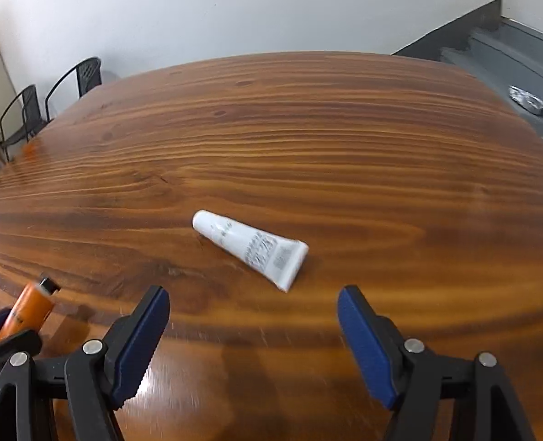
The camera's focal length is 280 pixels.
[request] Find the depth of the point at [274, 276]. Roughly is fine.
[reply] 159 mm
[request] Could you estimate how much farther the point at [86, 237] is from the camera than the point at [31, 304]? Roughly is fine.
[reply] 85 mm
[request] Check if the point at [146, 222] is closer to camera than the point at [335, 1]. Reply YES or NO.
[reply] YES
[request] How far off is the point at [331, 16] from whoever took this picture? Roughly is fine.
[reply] 1288 mm
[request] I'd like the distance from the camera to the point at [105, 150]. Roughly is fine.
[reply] 308 mm
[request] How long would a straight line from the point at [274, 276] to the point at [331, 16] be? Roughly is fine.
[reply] 1690 mm
